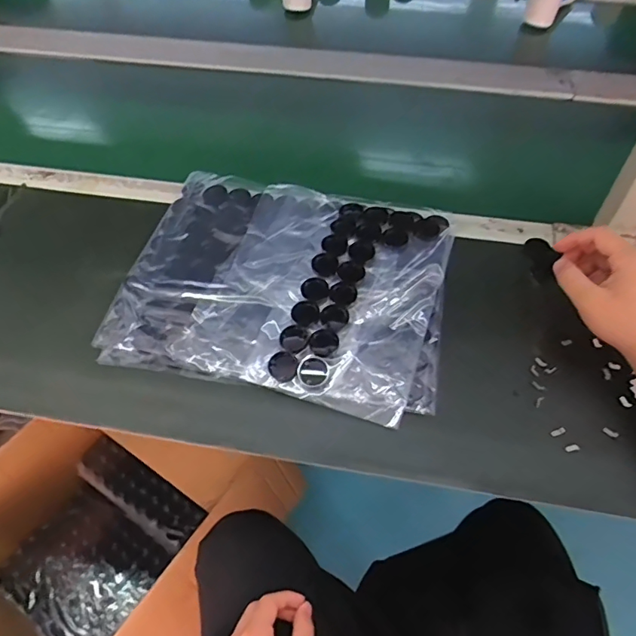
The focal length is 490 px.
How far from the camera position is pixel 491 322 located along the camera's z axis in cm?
54.3

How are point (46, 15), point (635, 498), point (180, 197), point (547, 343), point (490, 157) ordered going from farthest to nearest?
1. point (46, 15)
2. point (490, 157)
3. point (180, 197)
4. point (547, 343)
5. point (635, 498)

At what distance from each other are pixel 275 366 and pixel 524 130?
62.0cm

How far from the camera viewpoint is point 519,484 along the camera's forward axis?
441mm

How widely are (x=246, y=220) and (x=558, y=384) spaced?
0.39 metres

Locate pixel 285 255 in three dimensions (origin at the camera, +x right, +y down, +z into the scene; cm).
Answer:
(-3.7, -7.2, 57.0)

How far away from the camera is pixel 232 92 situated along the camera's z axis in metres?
0.97

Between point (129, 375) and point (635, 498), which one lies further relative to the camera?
point (129, 375)

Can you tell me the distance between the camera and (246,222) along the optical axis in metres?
0.60

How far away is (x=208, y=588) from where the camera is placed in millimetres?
574

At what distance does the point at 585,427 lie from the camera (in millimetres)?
461

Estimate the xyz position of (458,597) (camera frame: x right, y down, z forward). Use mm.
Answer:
(193, 384, 672)

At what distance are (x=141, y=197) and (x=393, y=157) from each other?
648 mm

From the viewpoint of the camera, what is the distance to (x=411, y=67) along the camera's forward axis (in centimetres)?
84.9

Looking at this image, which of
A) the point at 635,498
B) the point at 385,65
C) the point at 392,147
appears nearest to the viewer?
the point at 635,498

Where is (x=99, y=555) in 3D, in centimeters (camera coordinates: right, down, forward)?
(-45.5, 49.6, 103.2)

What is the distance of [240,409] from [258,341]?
0.07 m

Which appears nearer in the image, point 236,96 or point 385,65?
point 385,65

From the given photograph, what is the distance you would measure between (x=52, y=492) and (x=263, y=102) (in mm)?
909

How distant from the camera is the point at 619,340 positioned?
1.498 ft

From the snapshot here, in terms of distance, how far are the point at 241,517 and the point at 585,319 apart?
0.46 metres

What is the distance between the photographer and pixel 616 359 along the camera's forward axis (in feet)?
1.58

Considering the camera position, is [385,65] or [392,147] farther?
[392,147]
